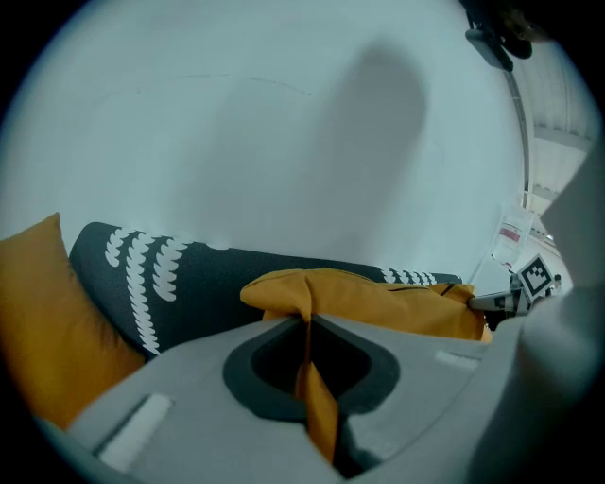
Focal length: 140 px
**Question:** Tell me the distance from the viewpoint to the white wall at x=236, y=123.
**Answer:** roughly 17.8 cm

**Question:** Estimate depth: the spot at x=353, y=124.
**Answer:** roughly 21.6 cm

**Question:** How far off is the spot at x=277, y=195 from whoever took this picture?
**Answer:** roughly 23.9 cm

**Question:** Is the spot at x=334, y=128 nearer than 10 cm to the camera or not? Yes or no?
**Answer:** no

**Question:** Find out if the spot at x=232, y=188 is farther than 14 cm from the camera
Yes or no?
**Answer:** yes

